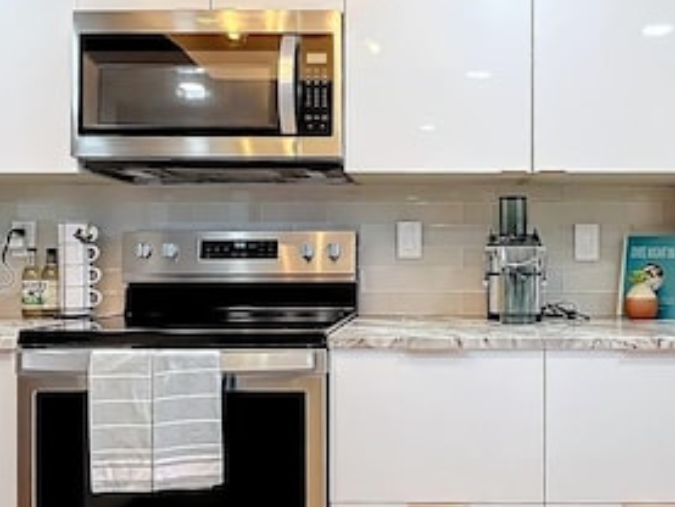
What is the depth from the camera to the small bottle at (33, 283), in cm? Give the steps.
Edges: (33, 250), (33, 317)
Physical size across the view ~ 20.2 cm
Size in pixels = 317 - 250 = 67 px
Focal length ~ 910 px
Depth = focal length * physical size / size in pixels = 910 * 20.2 / 67 = 274.4 cm
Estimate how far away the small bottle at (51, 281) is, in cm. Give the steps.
Edges: (50, 247), (49, 315)
Physical size across the view ~ 20.6 cm
Size in pixels = sqrt((50 - 49)**2 + (315 - 247)**2) = 68 px
Depth = focal length * physical size / size in pixels = 910 * 20.6 / 68 = 275.7 cm
